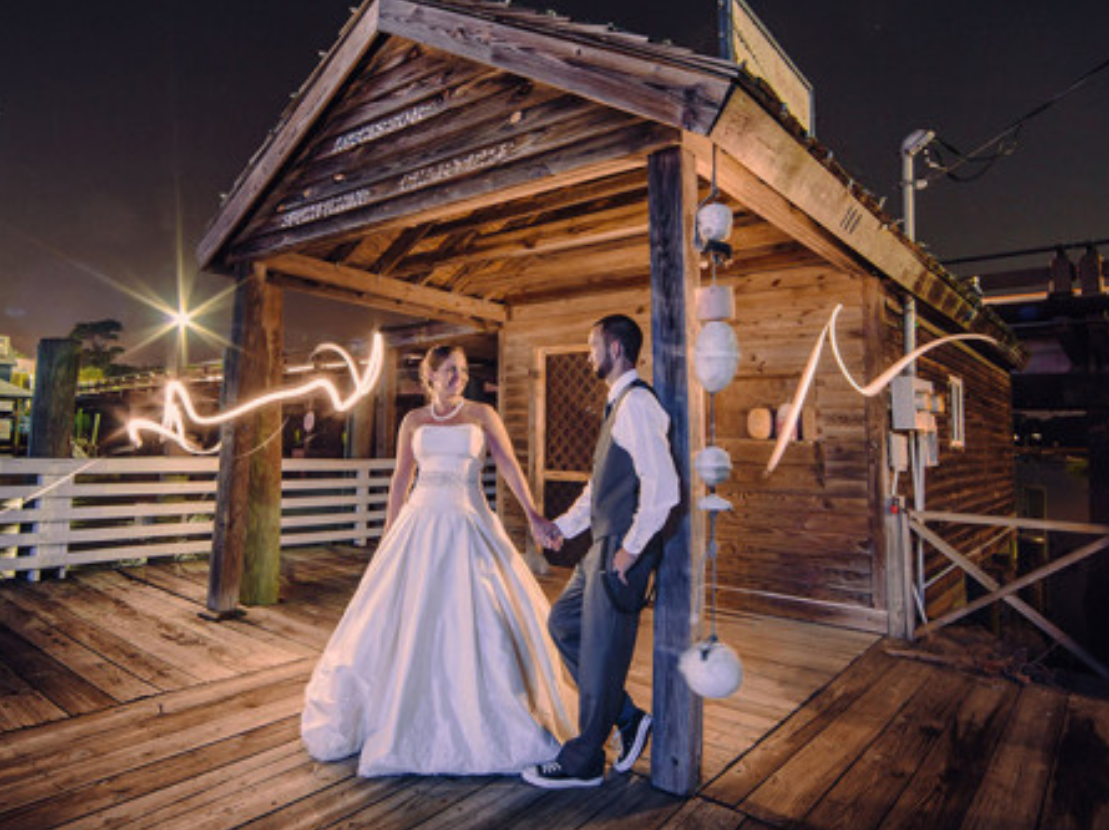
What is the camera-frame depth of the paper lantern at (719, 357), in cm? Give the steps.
Edges: (716, 321), (716, 393)
Physical size across the line of sight ≈ 34.0 cm
Size in the image = 393 − 321 = 72 px
Focal length ≈ 680 px
Distance from the camera = focal length × physical size / size in the image = 680 × 34.0 / 72 = 321.1 cm
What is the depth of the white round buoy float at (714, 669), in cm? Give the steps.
Edges: (679, 669), (743, 669)
Physical size across the line of sight ≈ 27.8 cm
Size in the image = 743 − 679 = 64 px
Distance from the camera = focal length × physical size / size in the image = 680 × 27.8 / 64 = 295.4 cm
